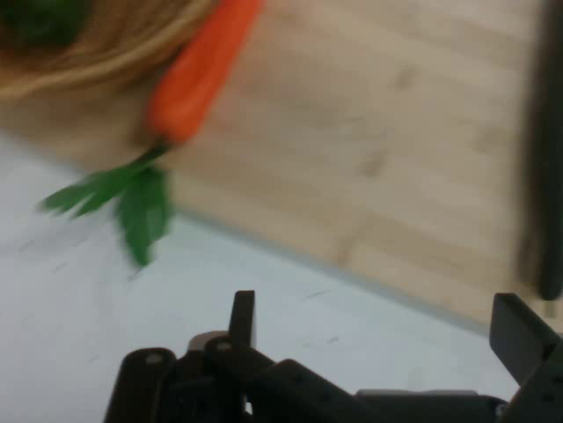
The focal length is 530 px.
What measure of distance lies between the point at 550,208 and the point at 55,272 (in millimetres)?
348

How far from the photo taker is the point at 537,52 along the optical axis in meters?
0.41

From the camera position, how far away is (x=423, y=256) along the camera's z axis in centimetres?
38.1

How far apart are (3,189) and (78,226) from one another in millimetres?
60

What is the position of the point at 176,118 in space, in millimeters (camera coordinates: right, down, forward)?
(-73, -64, 368)

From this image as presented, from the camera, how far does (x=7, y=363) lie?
0.37 m

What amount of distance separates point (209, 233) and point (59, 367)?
13.7cm

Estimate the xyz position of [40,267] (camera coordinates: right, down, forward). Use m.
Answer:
(-0.170, 0.040, 0.378)

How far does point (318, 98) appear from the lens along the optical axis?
39.7 centimetres

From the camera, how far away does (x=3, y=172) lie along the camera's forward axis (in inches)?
15.18

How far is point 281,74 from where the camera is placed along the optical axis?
0.40 metres

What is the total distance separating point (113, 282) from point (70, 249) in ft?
0.12

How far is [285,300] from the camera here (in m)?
0.38

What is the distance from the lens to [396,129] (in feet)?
1.29

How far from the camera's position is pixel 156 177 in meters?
0.39

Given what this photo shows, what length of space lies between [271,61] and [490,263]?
0.712ft

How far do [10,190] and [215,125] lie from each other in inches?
6.06

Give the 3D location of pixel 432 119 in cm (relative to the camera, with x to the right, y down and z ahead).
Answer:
(11.1, -6.8, 39.6)
